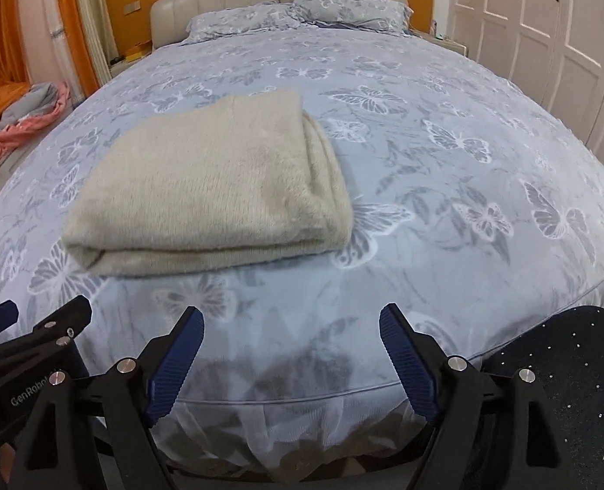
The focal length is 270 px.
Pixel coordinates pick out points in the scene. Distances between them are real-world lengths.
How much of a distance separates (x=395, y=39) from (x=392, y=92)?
98.1 cm

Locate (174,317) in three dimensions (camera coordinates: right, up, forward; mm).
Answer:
(-97, -56, 185)

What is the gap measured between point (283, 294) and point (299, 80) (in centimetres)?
48.3

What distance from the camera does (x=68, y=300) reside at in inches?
7.35

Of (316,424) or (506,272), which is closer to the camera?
(316,424)

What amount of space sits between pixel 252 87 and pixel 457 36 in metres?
2.417

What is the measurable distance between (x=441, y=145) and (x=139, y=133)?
379 mm

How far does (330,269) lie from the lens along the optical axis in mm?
207

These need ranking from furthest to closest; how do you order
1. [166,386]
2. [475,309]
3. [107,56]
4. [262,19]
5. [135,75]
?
[107,56], [262,19], [135,75], [475,309], [166,386]

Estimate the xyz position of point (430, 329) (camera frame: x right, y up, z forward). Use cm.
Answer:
(9.5, -6.2, 17.6)

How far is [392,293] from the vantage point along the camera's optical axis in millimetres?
193

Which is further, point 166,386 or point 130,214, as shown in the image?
point 130,214

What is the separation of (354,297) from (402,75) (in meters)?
0.613

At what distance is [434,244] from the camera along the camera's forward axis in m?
0.218

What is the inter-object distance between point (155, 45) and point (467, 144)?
206.8 cm

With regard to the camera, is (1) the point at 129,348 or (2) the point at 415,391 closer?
(2) the point at 415,391

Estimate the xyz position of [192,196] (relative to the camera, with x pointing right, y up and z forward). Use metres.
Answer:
(-0.076, 0.034, 0.174)

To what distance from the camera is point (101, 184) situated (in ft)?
0.573

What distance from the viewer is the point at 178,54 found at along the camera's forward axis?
94.3cm

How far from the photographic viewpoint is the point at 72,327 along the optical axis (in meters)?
0.098

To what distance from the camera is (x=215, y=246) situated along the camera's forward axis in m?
0.180

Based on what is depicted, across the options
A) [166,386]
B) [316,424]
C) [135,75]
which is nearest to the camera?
[166,386]

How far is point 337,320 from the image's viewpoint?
0.184 meters
